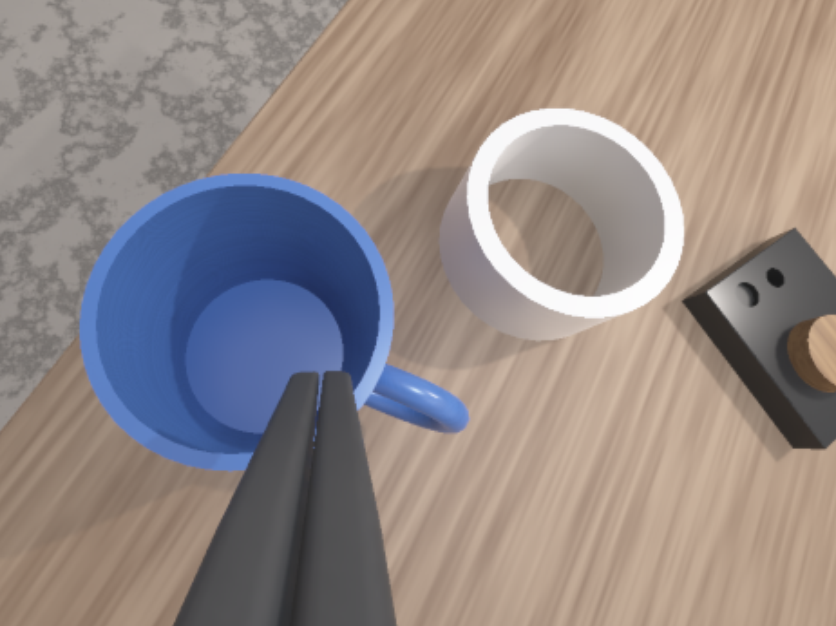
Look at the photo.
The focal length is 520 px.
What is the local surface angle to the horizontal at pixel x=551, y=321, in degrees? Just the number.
90

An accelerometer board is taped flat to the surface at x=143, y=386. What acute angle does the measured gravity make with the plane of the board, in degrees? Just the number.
4

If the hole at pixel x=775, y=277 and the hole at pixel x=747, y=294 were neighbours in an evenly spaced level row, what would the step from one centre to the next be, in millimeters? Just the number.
19

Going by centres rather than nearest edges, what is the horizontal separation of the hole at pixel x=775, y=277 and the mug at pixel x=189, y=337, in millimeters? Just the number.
242

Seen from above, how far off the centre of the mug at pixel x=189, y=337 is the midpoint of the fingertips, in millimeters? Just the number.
31

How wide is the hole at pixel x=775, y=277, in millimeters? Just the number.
10

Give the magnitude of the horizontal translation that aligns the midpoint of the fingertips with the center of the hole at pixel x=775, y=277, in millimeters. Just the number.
225

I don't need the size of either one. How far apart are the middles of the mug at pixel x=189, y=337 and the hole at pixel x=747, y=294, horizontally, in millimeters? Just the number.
224

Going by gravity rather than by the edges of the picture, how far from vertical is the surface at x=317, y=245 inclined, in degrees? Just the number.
4

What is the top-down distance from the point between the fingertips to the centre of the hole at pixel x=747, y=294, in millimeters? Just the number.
206

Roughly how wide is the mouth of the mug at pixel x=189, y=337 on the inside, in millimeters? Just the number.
78

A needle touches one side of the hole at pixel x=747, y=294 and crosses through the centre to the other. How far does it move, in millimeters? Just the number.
12

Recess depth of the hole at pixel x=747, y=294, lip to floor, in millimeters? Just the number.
4

